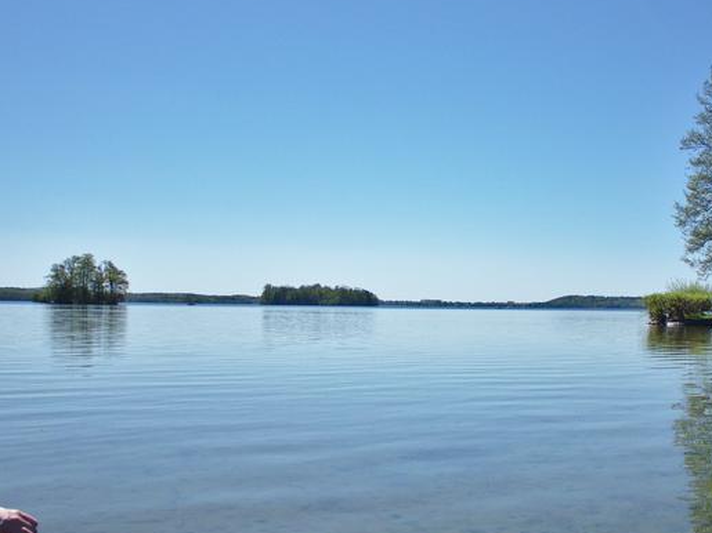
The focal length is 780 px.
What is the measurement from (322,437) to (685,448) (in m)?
4.74

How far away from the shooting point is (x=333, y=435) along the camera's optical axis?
10716 mm

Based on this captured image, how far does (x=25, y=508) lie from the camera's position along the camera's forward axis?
24.4 feet

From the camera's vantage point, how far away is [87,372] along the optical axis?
759 inches

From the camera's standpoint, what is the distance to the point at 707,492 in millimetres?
6989

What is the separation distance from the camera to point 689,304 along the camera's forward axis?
4790 centimetres

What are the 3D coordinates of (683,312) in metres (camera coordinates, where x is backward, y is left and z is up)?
(-48.72, -21.39, -3.01)

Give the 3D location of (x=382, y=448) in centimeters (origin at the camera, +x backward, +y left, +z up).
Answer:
(-976, -34, -230)

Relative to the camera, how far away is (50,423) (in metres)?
11.9

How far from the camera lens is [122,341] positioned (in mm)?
30984

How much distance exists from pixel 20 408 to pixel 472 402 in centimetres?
767

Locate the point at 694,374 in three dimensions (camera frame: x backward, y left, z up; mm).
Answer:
(-18136, -8270, -2649)

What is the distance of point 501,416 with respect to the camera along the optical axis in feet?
40.4

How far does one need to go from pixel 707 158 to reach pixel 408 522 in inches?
1885

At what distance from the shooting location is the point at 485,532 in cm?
614
